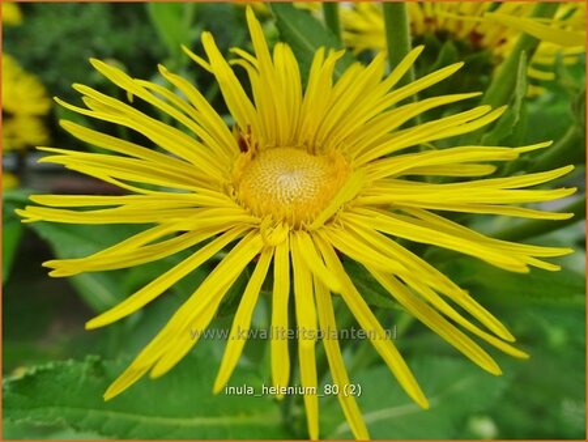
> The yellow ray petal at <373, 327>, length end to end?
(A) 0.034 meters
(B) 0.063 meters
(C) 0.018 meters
A
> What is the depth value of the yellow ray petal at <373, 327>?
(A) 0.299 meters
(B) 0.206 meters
B
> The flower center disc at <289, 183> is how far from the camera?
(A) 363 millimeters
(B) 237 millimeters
B
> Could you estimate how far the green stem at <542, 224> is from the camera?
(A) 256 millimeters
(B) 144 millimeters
A
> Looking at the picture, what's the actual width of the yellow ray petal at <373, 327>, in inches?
0.1 inches
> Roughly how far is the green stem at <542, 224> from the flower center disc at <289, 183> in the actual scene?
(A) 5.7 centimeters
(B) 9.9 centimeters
A
